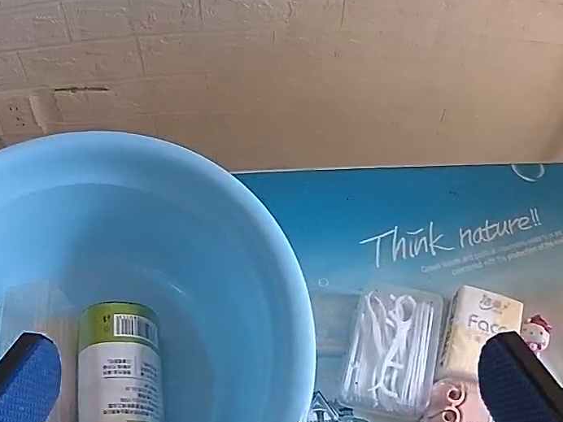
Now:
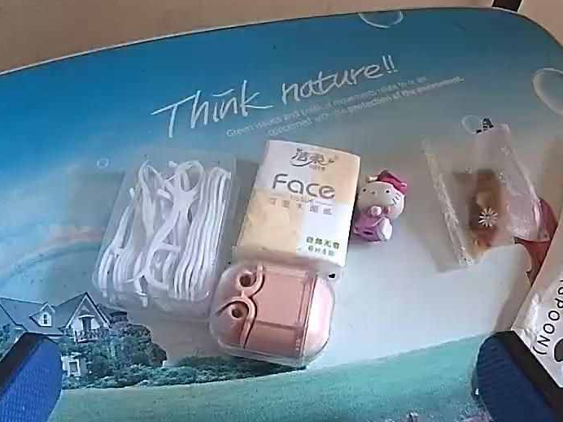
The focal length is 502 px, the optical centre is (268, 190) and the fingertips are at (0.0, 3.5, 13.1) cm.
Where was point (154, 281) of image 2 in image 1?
[385, 390]
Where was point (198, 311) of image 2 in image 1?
[412, 413]
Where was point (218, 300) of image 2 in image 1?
[431, 407]
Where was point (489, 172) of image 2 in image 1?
out of view
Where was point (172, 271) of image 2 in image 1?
[398, 384]
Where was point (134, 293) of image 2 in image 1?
[369, 398]
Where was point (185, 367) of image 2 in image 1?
out of view
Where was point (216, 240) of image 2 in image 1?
[426, 361]
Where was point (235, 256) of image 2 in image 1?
[442, 375]
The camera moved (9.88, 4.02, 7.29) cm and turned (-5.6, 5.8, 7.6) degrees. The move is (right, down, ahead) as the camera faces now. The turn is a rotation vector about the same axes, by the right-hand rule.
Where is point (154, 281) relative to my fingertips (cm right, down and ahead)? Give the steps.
Same point in image 1: (385, 390)
Lens distortion: too large to triangulate
Depth by eye ≈ 20.1 cm
Right of the camera = (x - centre x) * depth / focal length = (154 - 268) * 20.1 / 502 = -4.6 cm
Down from the camera = (y - centre y) * depth / focal length = (281 - 190) * 20.1 / 502 = 3.6 cm
Offset = (right, down, depth) - fingertips = (-4.6, 3.6, 20.1) - (0.0, 3.5, 13.1) = (-4.6, 0.1, 7.0) cm
Would the fingertips close on that exact spot? no
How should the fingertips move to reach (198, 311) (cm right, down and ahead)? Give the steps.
Same point in image 1: (412, 413)
Lens distortion: too large to triangulate
Depth by eye ≈ 20.2 cm
Right of the camera ≈ -2.9 cm
Down from the camera ≈ 5.0 cm
Offset = (right, down, depth) - fingertips = (-2.9, 5.0, 20.2) - (0.0, 3.5, 13.1) = (-2.9, 1.5, 7.1) cm
Would the fingertips close on that exact spot? no
